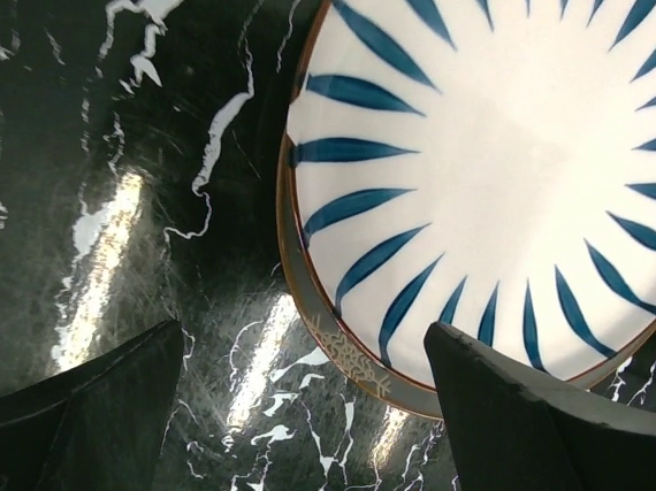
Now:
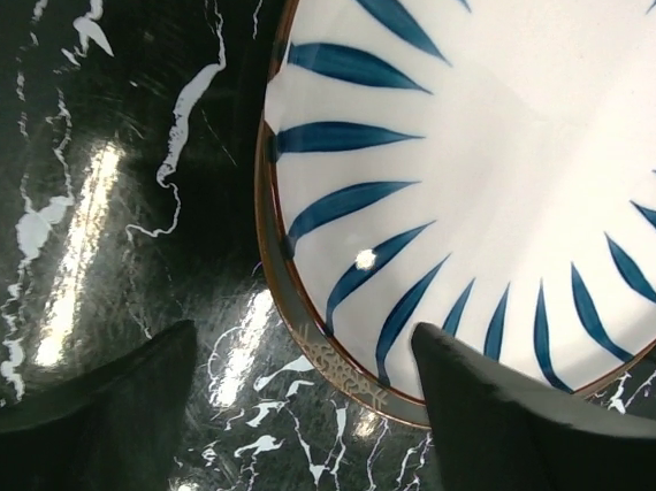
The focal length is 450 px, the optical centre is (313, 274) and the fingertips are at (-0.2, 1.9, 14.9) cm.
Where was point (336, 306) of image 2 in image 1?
[344, 294]
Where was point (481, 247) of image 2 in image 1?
[472, 247]
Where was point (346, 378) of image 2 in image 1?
[353, 366]
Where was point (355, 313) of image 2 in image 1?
[360, 302]
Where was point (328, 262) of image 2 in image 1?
[338, 257]
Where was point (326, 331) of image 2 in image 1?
[335, 314]
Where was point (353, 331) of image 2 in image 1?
[359, 318]
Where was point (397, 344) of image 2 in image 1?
[400, 332]
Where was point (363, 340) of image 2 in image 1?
[367, 326]
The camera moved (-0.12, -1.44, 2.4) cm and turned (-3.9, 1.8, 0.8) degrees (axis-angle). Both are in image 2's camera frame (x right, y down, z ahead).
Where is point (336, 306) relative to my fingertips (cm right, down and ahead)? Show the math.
Same point in image 1: (344, 294)
Lens distortion: small
Without the rotation = (344, 294) rotated by (3.9, -1.8, -0.8) degrees = (330, 263)
Shift in y = 263 - 306 = -43 px
Pixels from centre = 263 - 274 = -11 px
Depth = (focal length * move down - pixels from centre * move ahead) / shift = (450 * (-1.44) - (-11) * 2.4) / (-43) = (-648 - (-26.4)) / (-43) = -621.6 / (-43) = 14.5 cm
Right of the camera = (x - centre x) * depth / focal length = (336 - 313) * 14.5 / 450 = 0.7 cm
Down from the camera = (y - centre y) * depth / focal length = (306 - 274) * 14.5 / 450 = 1.0 cm
Offset = (right, down, depth) - fingertips = (0.7, 1.0, 14.5) - (-0.2, 1.9, 14.9) = (0.9, -0.9, -0.4) cm
Between the fingers? yes
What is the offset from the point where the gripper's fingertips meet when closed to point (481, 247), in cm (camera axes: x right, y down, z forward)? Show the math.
Same point in image 1: (472, 247)
Lens distortion: small
Without the rotation = (472, 247) rotated by (3.9, -1.8, -0.8) degrees = (457, 214)
Shift in y = 214 - 247 = -33 px
Pixels from centre = 214 - 274 = -60 px
Depth = (focal length * move down - pixels from centre * move ahead) / shift = (450 * (-1.44) - (-60) * 2.4) / (-33) = (-648 - (-144)) / (-33) = -504 / (-33) = 15.3 cm
Right of the camera = (x - centre x) * depth / focal length = (481 - 313) * 15.3 / 450 = 5.7 cm
Down from the camera = (y - centre y) * depth / focal length = (247 - 274) * 15.3 / 450 = -0.9 cm
Offset = (right, down, depth) - fingertips = (5.7, -0.9, 15.3) - (-0.2, 1.9, 14.9) = (5.9, -2.8, 0.4) cm
Between the fingers? no
